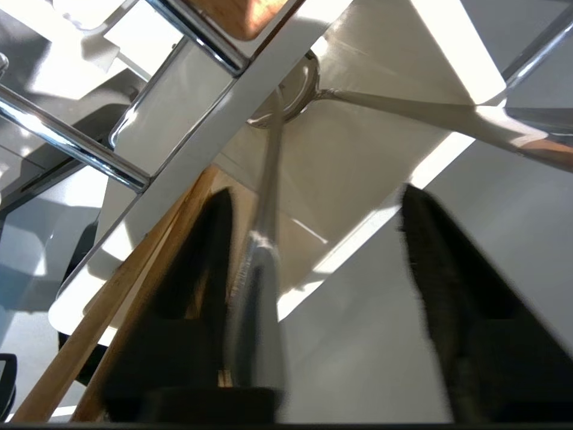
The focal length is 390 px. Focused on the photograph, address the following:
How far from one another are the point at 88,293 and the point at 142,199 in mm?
39

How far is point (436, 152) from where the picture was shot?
147 mm

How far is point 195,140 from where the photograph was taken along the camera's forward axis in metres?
0.116

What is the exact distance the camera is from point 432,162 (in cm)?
14.8

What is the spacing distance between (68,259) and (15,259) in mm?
64

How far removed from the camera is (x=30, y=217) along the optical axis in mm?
472

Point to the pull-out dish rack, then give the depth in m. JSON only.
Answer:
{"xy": [18, 107], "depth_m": 0.103}

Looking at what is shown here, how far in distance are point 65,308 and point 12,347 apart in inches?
20.97

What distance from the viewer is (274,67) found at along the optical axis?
0.375 ft

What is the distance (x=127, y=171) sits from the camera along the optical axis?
0.405ft

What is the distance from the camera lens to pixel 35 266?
0.498 m

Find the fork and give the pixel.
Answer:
[259,270]

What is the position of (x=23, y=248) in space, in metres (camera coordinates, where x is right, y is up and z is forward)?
(-0.331, -0.042, 0.487)

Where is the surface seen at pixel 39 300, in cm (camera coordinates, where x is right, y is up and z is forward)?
(-33.4, -11.5, 52.1)

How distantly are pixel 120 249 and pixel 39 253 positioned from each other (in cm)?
44.6

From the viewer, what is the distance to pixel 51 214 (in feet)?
1.544
